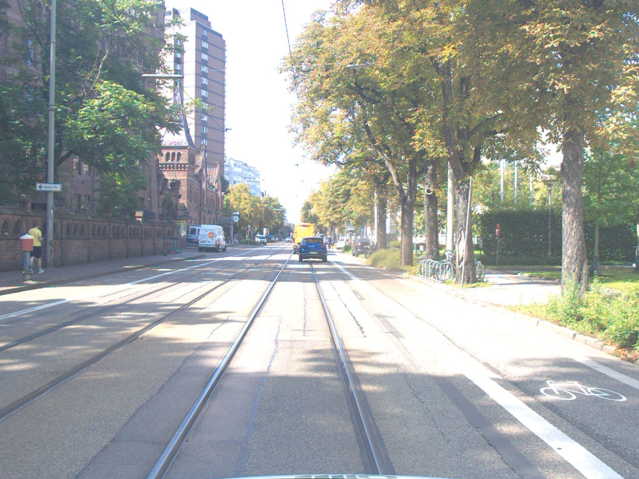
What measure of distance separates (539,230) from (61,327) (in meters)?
29.8

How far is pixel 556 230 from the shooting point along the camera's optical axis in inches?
1401

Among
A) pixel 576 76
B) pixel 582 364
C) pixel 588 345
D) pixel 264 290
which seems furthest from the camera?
pixel 264 290

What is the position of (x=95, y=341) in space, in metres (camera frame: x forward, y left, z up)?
(9.12, 3.18, -1.37)

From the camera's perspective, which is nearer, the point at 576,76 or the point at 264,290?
the point at 576,76

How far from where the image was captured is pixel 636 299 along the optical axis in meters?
9.72

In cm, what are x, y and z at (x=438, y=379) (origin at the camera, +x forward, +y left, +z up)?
(717, -132, -148)

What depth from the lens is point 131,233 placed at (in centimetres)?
3991

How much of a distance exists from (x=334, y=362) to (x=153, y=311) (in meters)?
6.06

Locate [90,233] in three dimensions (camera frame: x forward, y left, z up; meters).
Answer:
(31.64, 11.27, 0.28)

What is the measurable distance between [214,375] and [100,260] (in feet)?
92.0

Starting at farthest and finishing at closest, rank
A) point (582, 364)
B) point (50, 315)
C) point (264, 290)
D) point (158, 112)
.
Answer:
point (158, 112), point (264, 290), point (50, 315), point (582, 364)

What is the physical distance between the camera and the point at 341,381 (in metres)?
6.98

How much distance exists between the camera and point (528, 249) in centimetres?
3583

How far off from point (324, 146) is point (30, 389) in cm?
3120

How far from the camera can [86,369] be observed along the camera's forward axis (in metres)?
7.31

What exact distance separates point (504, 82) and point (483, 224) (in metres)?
21.3

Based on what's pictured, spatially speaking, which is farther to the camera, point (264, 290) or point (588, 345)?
point (264, 290)

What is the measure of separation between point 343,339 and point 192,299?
6.67 metres

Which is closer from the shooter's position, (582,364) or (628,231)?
(582,364)

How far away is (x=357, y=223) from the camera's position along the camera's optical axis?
206ft

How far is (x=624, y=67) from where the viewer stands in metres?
10.6

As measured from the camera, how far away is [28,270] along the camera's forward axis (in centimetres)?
2016
